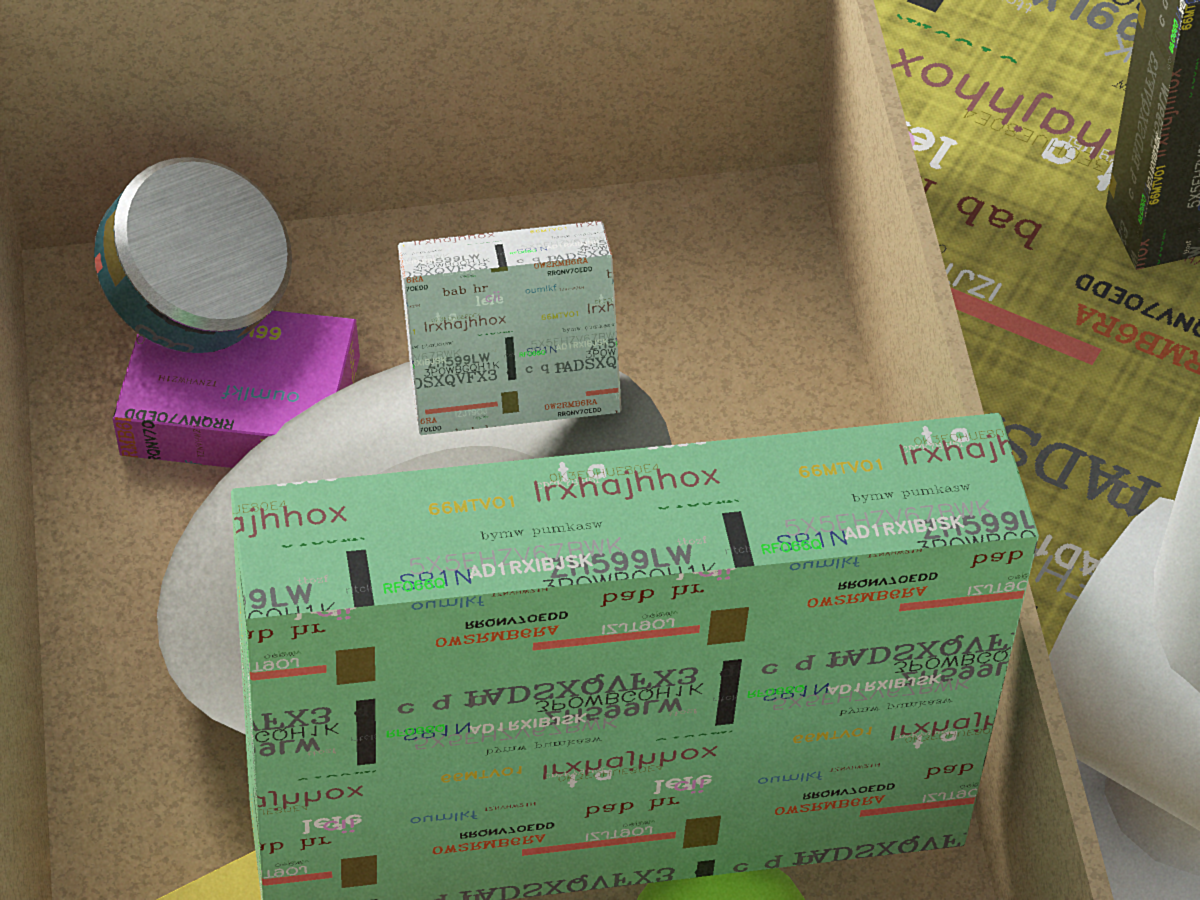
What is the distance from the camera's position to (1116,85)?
1.654 meters

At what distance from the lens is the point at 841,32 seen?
150.4cm

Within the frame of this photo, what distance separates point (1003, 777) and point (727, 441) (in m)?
0.231

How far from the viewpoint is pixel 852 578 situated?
1.156 metres

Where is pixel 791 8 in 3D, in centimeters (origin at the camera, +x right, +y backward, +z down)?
(8.8, -153.4, -20.3)

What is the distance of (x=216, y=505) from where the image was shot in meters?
1.465

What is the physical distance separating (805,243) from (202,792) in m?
0.404

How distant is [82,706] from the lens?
143.3 cm

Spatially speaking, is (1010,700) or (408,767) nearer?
(408,767)

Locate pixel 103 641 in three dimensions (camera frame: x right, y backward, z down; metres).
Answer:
(-0.217, -1.454, 0.084)

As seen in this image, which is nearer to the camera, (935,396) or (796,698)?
(796,698)

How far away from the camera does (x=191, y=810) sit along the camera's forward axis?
1.401m

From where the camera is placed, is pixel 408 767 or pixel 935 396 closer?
pixel 408 767

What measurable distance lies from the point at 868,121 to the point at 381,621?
1.419ft

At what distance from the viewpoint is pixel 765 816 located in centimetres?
126.5

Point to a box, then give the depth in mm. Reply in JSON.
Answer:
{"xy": [231, 389], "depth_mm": 1502}

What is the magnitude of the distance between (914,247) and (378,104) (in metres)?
0.294

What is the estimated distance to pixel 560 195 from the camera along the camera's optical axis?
160.9 centimetres
